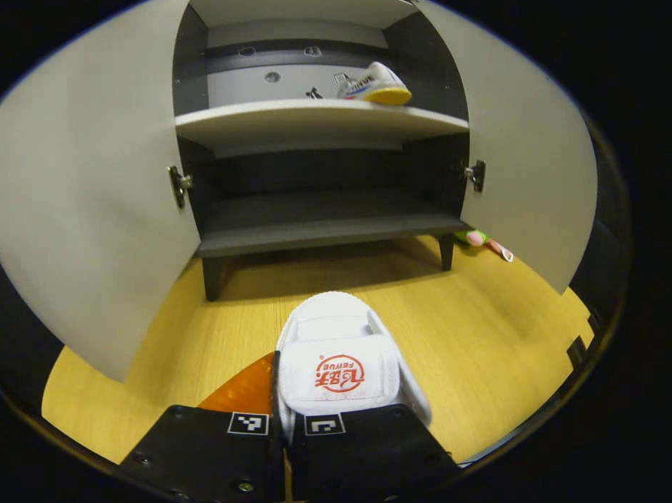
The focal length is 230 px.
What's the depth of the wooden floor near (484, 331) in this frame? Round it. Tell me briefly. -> Somewhere near 28 cm.
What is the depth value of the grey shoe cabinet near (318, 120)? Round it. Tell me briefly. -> The depth is 27 cm.
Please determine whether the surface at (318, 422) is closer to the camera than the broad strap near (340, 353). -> yes
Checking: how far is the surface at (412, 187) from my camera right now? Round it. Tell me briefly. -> Close to 50 cm.
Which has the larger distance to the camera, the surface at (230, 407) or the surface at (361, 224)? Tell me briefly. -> the surface at (361, 224)
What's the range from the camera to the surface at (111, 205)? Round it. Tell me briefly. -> I'd estimate 10 cm.
